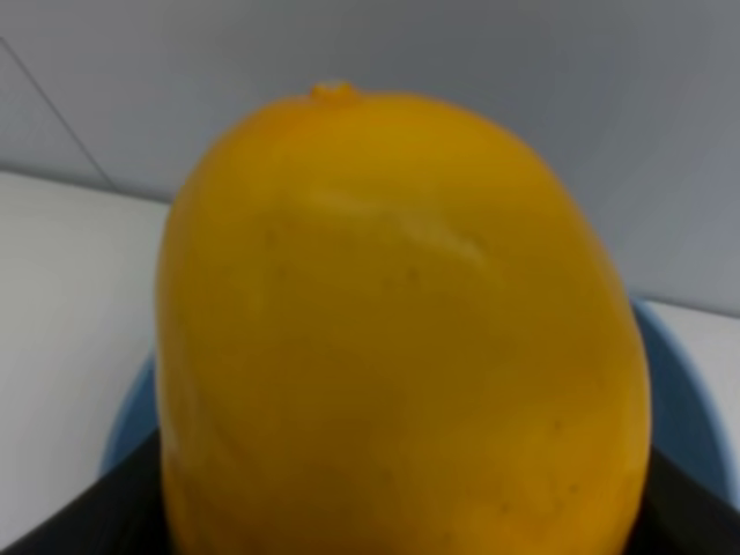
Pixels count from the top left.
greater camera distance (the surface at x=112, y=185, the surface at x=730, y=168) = surface at x=112, y=185
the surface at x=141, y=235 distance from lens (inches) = 14.7
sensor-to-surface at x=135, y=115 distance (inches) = 11.9
